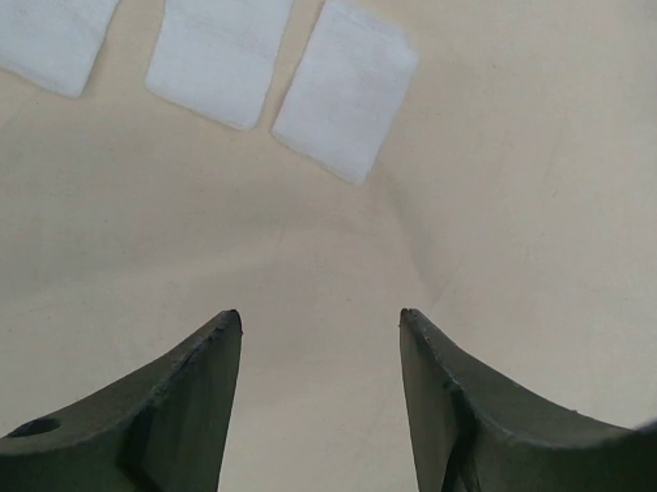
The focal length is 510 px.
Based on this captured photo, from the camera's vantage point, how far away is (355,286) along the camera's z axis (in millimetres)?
248

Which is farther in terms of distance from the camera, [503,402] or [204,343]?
[204,343]

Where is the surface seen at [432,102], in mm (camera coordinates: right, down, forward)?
(49, -68, 237)

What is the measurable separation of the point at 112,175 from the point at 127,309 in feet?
0.192

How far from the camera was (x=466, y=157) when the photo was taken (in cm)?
24.7

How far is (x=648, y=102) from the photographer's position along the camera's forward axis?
10.44 inches

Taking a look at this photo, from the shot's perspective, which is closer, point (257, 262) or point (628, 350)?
point (257, 262)

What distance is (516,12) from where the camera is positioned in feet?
0.777

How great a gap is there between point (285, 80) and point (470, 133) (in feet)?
0.307

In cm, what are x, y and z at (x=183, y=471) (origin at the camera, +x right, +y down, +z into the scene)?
(-2.6, 4.1, 9.4)

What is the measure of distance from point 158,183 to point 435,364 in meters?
0.158

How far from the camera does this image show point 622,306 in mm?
290

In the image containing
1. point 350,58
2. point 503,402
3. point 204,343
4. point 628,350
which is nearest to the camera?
point 503,402

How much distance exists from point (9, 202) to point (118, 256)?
0.150 feet

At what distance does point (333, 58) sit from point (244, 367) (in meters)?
0.148

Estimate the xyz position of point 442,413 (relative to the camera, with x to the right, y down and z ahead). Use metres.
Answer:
(0.020, 0.029, 0.089)

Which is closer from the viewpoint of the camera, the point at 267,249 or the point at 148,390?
the point at 148,390

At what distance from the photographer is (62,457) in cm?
5.5

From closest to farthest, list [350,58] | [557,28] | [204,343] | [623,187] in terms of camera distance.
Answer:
[204,343] < [350,58] < [557,28] < [623,187]

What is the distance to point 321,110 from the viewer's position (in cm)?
22.4

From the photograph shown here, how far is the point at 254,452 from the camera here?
255 millimetres

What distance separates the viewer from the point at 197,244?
227mm
